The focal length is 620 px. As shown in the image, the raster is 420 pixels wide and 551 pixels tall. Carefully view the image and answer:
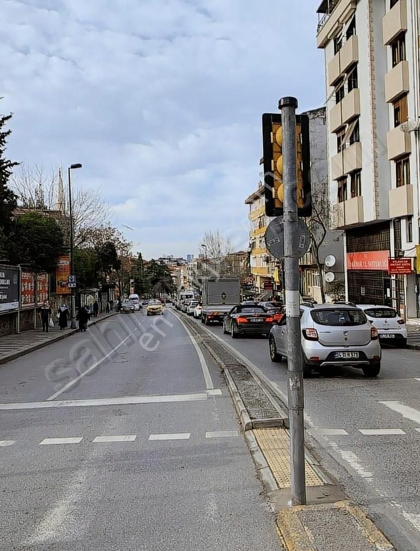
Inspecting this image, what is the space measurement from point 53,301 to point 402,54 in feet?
90.2

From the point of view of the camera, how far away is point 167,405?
10.8m

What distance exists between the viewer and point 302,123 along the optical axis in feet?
18.3

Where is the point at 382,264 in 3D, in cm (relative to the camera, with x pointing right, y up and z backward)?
(932, 61, -3329)

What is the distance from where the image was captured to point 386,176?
3241cm

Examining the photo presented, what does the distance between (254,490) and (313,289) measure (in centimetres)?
5082

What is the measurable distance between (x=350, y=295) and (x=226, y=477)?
3436 centimetres

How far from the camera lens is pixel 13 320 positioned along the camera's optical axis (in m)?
31.4

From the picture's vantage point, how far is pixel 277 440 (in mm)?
7612

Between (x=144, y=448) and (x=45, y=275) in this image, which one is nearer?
(x=144, y=448)

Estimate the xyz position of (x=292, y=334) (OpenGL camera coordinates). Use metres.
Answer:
(0.71, -0.51, -5.31)

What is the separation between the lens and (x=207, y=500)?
5.73 metres

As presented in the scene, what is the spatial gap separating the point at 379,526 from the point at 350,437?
314 cm

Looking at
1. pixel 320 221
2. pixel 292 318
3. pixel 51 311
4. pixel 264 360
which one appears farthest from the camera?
pixel 51 311

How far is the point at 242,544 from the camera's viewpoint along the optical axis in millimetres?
4673

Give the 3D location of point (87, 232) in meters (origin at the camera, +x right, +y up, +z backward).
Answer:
(-10.87, 3.79, -55.06)

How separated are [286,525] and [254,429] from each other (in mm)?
3556

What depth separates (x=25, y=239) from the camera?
41819 mm

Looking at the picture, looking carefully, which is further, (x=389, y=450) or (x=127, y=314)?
(x=127, y=314)

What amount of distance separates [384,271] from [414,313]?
3.04 m

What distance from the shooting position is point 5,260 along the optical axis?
31.9 meters

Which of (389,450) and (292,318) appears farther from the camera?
(389,450)

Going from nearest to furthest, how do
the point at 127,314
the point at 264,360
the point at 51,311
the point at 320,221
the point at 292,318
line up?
the point at 292,318
the point at 264,360
the point at 320,221
the point at 51,311
the point at 127,314
